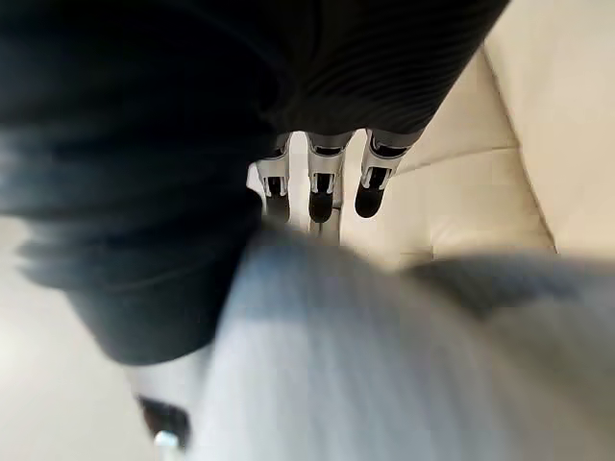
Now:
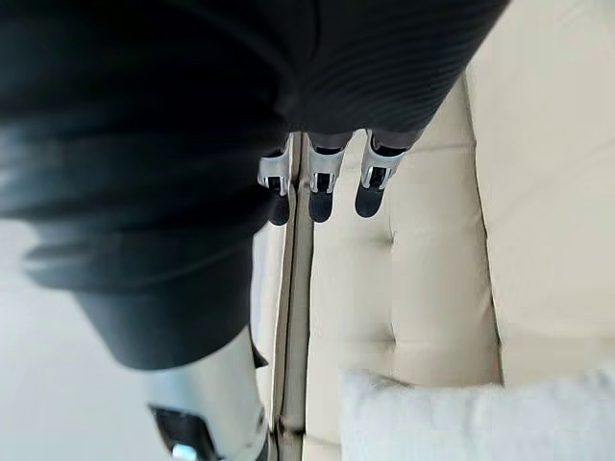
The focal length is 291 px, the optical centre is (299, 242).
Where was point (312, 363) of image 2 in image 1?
hidden
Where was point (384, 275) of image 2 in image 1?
hidden
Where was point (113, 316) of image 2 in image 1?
on the gripper
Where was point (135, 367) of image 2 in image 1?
on the gripper
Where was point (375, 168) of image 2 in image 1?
on the gripper
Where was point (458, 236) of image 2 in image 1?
[515, 243]
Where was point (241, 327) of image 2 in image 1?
on the gripper
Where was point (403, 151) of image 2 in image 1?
on the gripper
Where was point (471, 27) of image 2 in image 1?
on the gripper
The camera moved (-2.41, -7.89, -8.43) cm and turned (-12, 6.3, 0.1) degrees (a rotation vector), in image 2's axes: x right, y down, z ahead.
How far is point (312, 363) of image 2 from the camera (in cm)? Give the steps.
Match in image 1: hidden, so can't triangulate
Depth ≈ 61.7 cm
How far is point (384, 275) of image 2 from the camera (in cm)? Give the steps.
Match in image 1: hidden, so can't triangulate
Depth ≈ 57.5 cm
